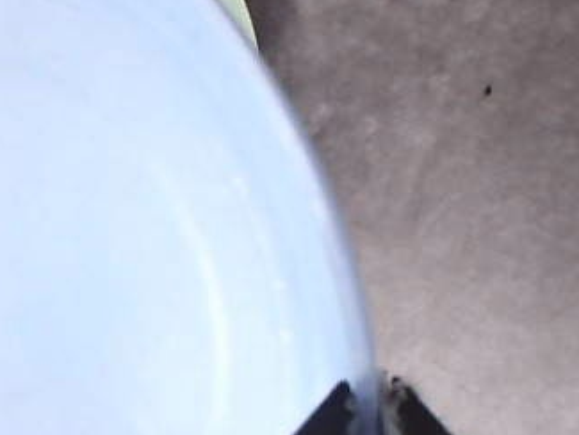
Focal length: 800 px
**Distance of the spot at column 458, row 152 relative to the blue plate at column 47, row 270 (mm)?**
Around 206 mm.

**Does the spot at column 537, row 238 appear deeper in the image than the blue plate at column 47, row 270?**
yes

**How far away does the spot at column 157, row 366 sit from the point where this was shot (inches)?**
7.0 in.

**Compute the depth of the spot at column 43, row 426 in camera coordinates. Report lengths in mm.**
I'd estimate 194 mm.

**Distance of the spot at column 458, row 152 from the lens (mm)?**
It's 343 mm away.

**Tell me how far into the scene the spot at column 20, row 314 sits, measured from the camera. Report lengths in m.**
0.190 m or so.

